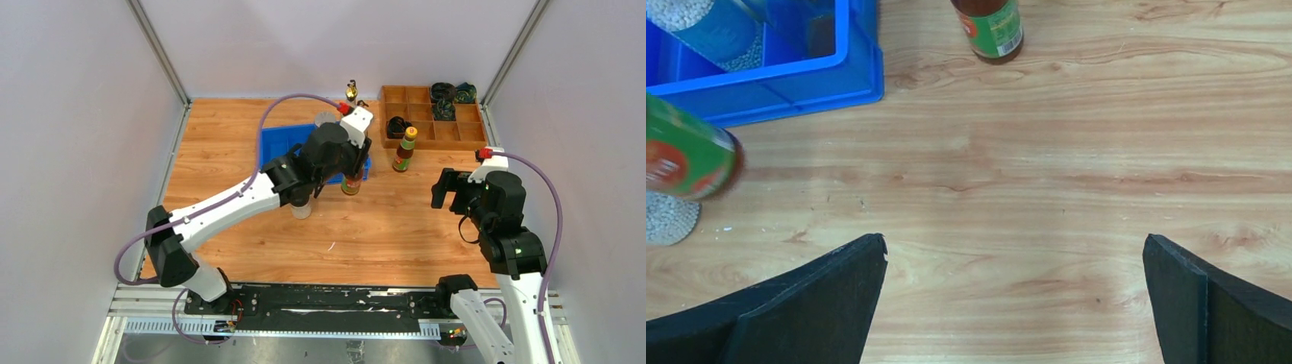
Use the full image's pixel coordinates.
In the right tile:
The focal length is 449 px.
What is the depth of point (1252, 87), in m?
0.405
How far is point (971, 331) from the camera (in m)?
0.384
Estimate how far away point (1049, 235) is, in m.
0.396
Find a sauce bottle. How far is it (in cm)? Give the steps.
Pixel: (662, 151)
Endpoints: (648, 189), (671, 104)
Apparent size = sqrt((671 - 648)^2 + (189 - 104)^2) = 88 px
True size: about 5.1 cm
Depth = focal length * true size / apparent size = 449 * 5.1 / 88 = 26.0 cm
